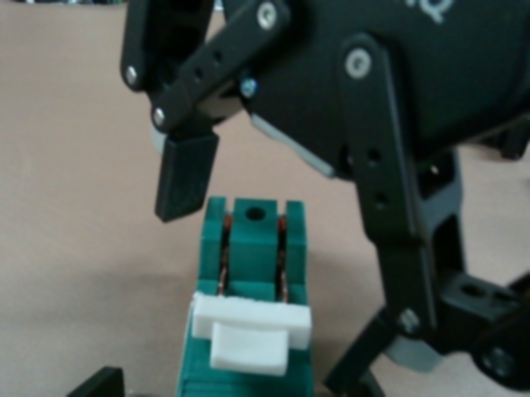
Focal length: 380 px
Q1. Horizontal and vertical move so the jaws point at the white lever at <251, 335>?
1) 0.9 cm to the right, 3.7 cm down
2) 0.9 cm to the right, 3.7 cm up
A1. 2)

